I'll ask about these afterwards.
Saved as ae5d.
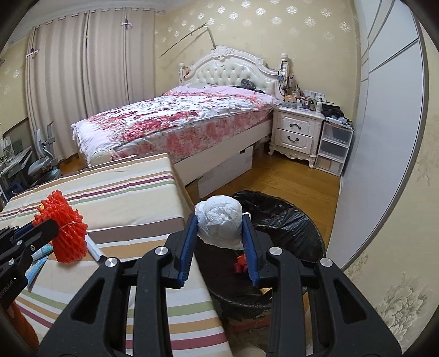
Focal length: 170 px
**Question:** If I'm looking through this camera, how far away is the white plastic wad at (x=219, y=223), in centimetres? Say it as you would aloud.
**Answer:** Eleven centimetres

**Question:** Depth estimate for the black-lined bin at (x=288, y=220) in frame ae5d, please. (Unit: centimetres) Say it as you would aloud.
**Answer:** Thirty-six centimetres

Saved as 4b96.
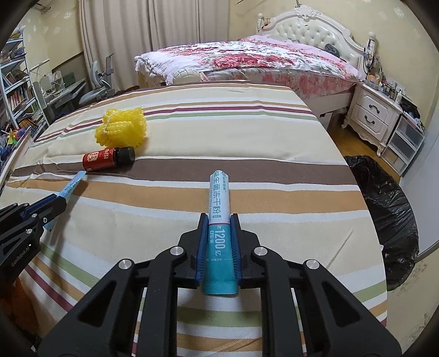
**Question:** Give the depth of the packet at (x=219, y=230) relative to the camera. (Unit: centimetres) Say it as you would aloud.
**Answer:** Ten centimetres

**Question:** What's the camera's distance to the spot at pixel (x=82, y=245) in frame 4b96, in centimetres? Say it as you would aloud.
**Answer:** Eleven centimetres

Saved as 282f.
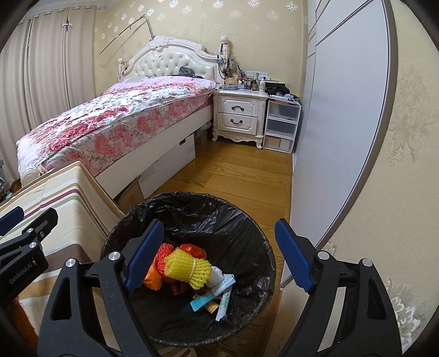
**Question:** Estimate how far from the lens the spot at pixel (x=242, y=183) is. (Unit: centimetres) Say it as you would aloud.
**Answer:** One hundred twenty-six centimetres

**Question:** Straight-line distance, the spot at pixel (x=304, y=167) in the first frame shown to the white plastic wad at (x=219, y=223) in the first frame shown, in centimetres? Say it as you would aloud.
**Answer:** One hundred seventy-eight centimetres

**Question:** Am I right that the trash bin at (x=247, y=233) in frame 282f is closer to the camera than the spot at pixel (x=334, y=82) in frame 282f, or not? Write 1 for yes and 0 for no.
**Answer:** 1

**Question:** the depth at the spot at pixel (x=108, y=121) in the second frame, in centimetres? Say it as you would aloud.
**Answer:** Seventeen centimetres

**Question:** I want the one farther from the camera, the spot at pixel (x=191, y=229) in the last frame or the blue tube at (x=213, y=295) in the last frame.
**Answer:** The spot at pixel (x=191, y=229) in the last frame

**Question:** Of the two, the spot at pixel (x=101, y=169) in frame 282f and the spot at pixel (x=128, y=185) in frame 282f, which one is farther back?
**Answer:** The spot at pixel (x=128, y=185) in frame 282f

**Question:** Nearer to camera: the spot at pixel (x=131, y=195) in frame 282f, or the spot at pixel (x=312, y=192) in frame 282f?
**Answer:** The spot at pixel (x=312, y=192) in frame 282f

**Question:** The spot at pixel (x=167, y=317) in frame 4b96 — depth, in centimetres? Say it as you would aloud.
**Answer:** Four centimetres

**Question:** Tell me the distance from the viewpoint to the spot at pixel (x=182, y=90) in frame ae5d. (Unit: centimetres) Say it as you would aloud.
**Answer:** Two hundred seventeen centimetres

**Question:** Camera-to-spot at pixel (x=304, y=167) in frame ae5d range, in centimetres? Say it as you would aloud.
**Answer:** One hundred sixty-four centimetres

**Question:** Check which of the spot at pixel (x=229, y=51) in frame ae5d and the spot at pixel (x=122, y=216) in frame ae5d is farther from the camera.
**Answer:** The spot at pixel (x=229, y=51) in frame ae5d

